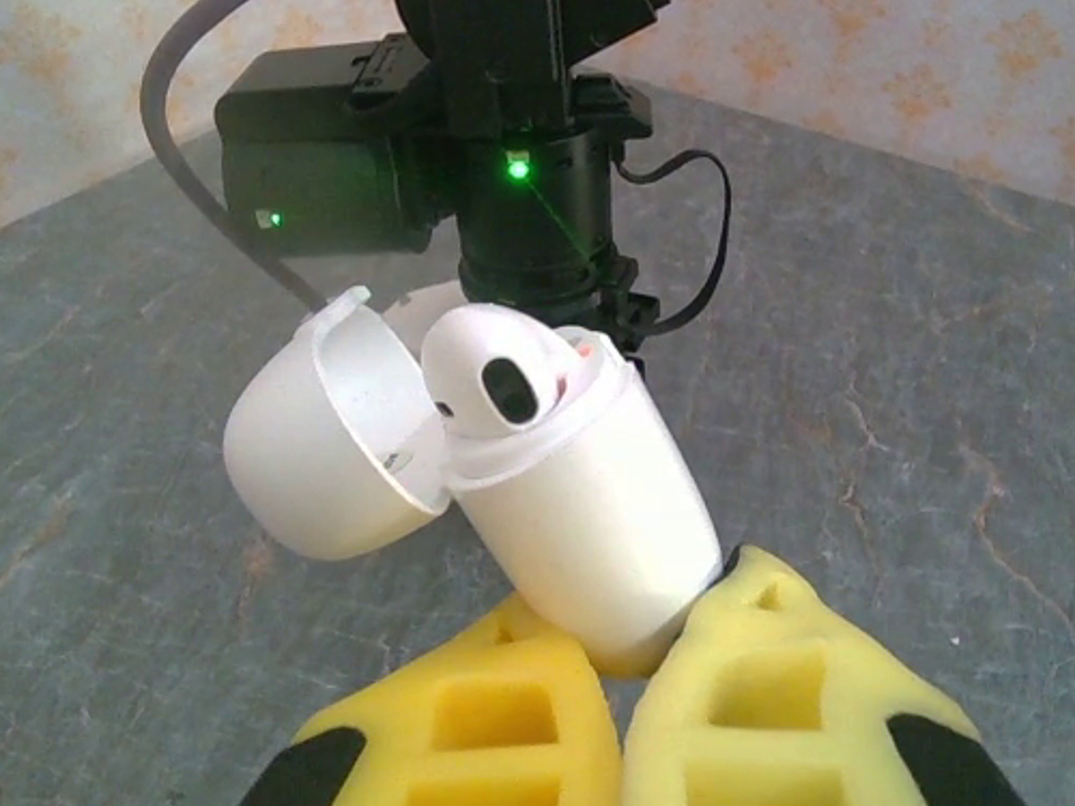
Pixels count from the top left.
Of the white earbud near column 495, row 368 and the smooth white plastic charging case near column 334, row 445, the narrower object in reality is the white earbud.
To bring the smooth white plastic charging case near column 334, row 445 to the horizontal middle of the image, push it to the right.
